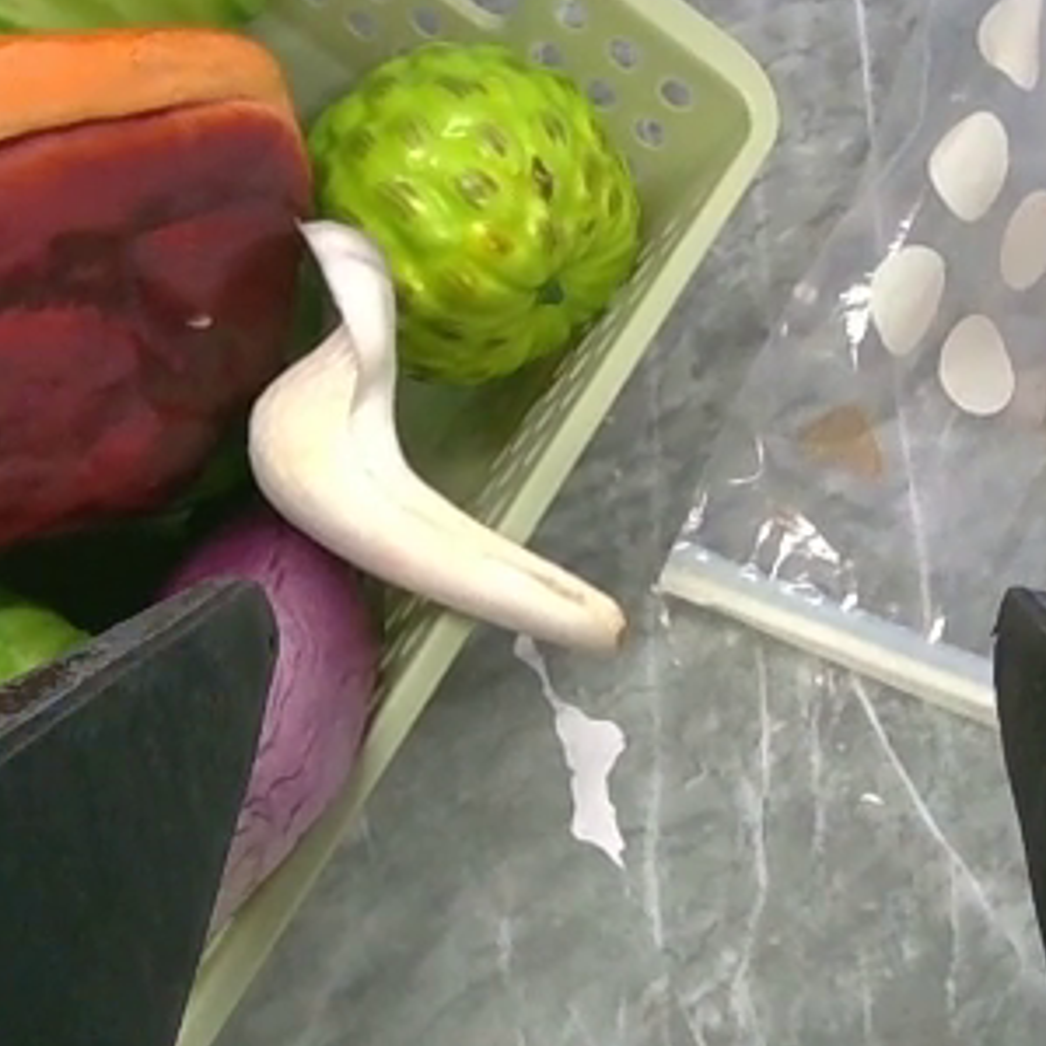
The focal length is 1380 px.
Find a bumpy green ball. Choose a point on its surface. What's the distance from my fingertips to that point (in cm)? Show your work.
Where the fingertips would meet: pixel (693, 622), depth: about 14.9 cm
Bumpy green ball: pixel (470, 159), depth: about 27.2 cm
Ahead = object depth - fingertip depth = 27.2 - 14.9 = 12.3 cm
Right of the fingertips: about -4.3 cm
Down from the fingertips: about -7.6 cm
Total distance = sqrt(ahead^2 + right^2 + down^2) = sqrt(12.3^2 + (-4.3)^2 + (-7.6)^2) = 15.1 cm
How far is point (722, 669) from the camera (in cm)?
34.5
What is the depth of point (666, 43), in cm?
29.9
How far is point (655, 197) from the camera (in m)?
0.332
